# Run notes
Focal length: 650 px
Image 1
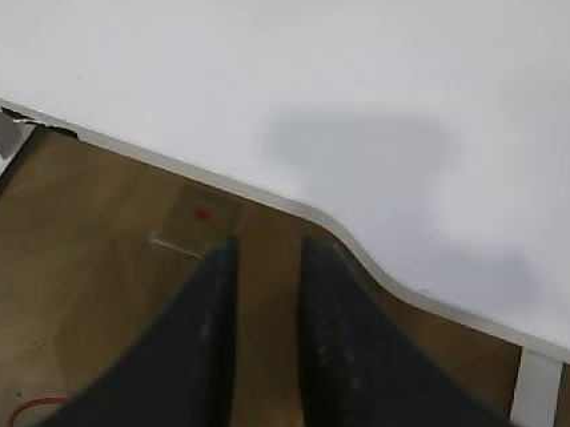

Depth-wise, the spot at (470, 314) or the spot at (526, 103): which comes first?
Closer: the spot at (470, 314)
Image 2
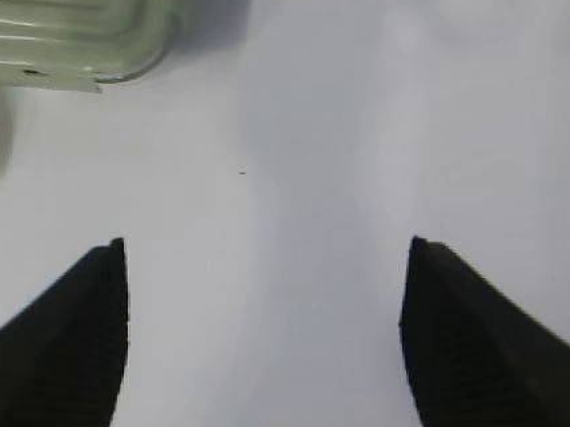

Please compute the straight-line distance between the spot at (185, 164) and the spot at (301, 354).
I'd say 4.1 in.
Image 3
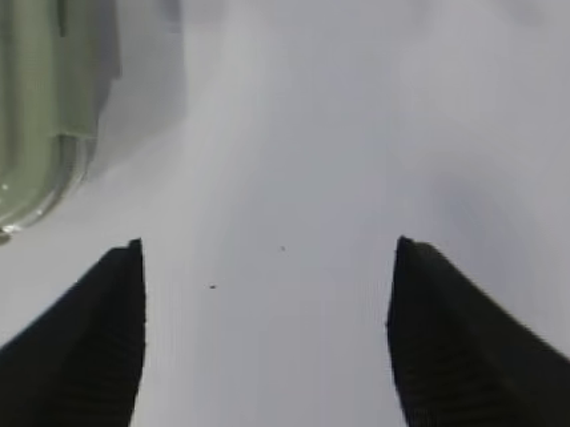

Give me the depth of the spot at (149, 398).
Approximately 10.4 in.
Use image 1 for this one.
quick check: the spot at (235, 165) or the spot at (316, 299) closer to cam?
I'd say the spot at (316, 299).
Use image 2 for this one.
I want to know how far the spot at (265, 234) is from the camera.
Roughly 12.3 in from the viewpoint.
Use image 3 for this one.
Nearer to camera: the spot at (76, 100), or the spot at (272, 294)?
The spot at (76, 100) is closest.
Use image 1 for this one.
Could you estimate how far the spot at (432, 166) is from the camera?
13.5 in, roughly.
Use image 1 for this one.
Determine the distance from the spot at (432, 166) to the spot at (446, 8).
The distance is about 4.6 in.
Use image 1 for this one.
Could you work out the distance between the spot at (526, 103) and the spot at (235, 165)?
Roughly 6.6 in in a straight line.
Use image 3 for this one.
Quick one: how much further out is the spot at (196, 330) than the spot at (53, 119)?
Just about 2.1 in.
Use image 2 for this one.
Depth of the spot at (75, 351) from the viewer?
3.6 in from the camera.
